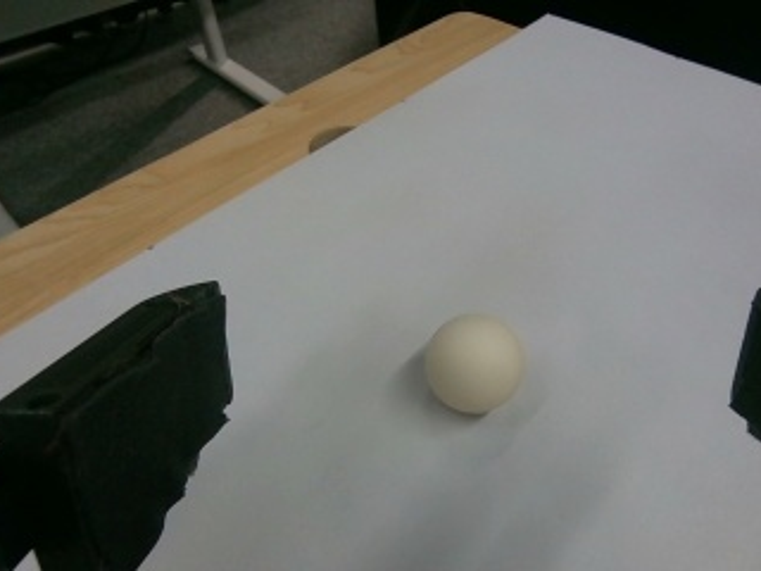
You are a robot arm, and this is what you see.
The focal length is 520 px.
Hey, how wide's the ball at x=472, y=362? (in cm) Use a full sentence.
To grasp the ball at x=472, y=362, the gripper must open about 4.0 centimetres.
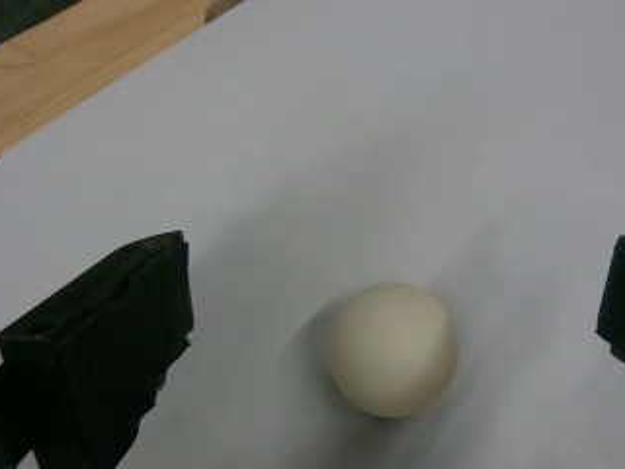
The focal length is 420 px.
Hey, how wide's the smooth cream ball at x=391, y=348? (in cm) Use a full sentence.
To grasp the smooth cream ball at x=391, y=348, the gripper must open about 3.7 centimetres.
